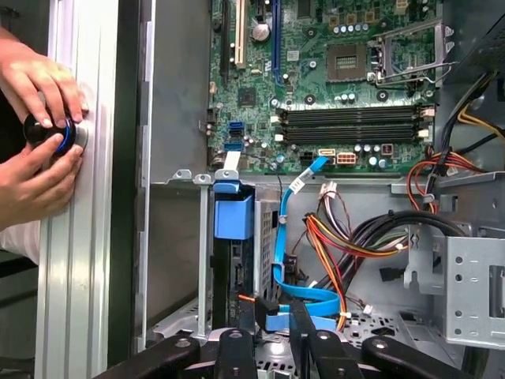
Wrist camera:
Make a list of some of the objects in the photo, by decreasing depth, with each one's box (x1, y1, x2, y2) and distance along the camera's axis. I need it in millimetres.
aluminum extrusion bar: [36, 0, 118, 379], 451 mm
green motherboard: [206, 0, 439, 174], 359 mm
metal drive bracket: [404, 226, 444, 295], 279 mm
blue plastic latch: [215, 195, 254, 240], 221 mm
blue plastic latch: [213, 182, 240, 194], 218 mm
metal drive bracket: [442, 237, 505, 350], 176 mm

